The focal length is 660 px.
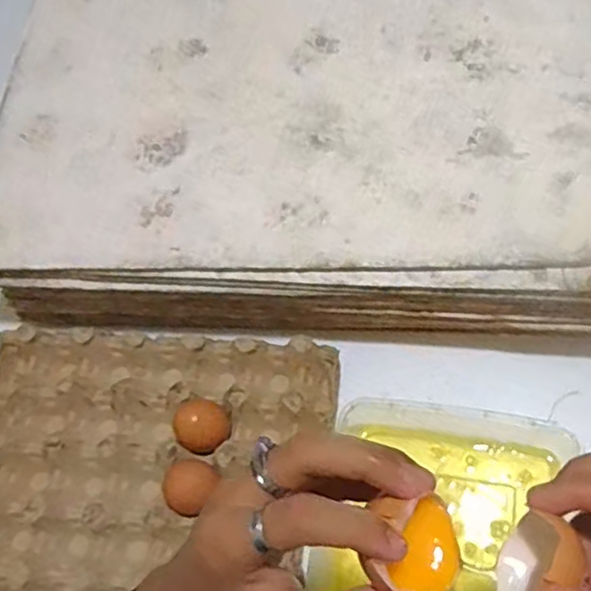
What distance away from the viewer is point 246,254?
566 mm

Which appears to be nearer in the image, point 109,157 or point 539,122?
point 539,122

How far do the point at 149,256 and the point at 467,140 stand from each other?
0.957ft

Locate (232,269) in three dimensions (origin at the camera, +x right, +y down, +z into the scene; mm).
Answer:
(-50, -21, 565)

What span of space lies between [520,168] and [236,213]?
0.247 m

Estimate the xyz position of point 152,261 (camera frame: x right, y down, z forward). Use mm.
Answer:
(-116, -27, 578)

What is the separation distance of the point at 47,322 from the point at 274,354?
9.11 inches

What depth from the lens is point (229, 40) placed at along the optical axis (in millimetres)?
673

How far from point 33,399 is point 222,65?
0.356m

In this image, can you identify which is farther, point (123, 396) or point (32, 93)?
point (32, 93)

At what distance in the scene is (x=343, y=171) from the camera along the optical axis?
58.4cm

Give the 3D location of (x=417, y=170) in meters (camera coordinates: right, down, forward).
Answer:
(0.108, -0.108, 0.571)

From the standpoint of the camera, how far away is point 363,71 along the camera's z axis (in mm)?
632

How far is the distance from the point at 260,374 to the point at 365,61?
31.1 centimetres

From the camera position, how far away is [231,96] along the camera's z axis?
64.5 cm

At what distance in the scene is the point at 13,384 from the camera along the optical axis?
2.065 ft

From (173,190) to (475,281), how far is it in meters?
0.277

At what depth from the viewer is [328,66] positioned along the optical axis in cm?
64.2

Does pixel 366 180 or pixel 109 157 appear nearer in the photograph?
pixel 366 180

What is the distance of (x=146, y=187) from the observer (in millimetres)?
613

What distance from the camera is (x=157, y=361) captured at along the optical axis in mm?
642
